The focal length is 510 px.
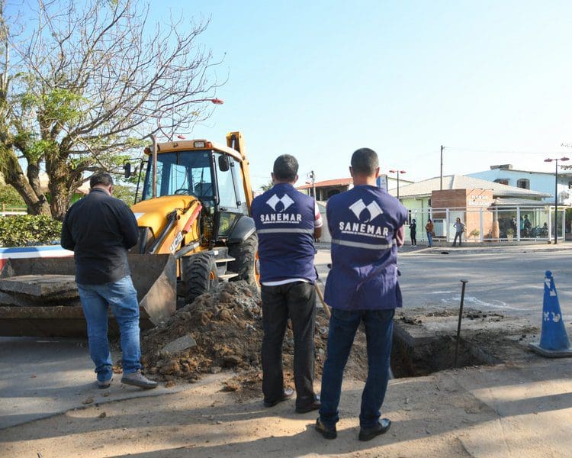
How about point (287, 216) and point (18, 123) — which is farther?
point (18, 123)

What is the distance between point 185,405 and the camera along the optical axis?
4.16 meters

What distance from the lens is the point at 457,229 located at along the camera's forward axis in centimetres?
2795

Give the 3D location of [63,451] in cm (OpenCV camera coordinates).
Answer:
(-148, 148, 338)

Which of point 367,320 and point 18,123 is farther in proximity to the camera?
point 18,123

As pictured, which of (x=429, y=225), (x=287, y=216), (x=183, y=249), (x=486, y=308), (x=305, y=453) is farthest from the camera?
(x=429, y=225)

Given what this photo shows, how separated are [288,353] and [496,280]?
8.97 meters

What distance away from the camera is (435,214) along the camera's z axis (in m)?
32.0

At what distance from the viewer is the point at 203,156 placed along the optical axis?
27.6ft

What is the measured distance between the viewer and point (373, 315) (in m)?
3.37

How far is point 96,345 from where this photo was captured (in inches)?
183

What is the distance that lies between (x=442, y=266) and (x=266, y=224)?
1395 cm

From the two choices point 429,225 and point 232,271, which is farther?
point 429,225

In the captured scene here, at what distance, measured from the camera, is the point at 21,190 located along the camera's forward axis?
15.1 meters

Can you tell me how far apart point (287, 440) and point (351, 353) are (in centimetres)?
223

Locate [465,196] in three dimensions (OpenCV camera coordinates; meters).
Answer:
(11.21, -2.02, 31.62)

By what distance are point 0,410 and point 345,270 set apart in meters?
3.14

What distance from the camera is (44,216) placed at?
14.6 m

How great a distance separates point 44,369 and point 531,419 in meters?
4.62

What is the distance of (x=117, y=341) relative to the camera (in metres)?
6.23

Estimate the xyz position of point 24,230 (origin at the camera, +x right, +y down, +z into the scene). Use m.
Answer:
(-7.20, 0.03, 13.97)

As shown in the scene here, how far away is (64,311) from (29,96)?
31.1 feet

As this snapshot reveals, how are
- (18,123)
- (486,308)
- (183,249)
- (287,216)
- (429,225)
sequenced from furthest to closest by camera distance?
(429,225)
(18,123)
(486,308)
(183,249)
(287,216)
